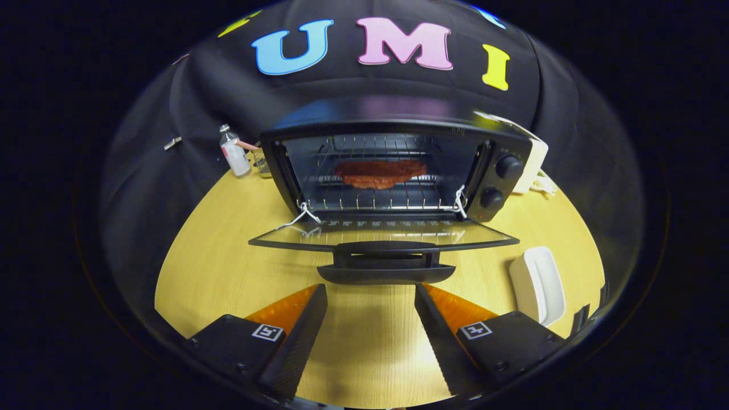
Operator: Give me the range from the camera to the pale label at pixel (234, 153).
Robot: 40.6 cm
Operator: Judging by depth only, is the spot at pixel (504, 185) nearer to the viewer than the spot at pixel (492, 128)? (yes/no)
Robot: no
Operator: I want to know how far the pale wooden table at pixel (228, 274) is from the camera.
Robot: 24.0 cm
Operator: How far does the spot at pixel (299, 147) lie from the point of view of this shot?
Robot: 24.6 cm
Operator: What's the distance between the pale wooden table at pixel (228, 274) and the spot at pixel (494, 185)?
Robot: 46.2 cm
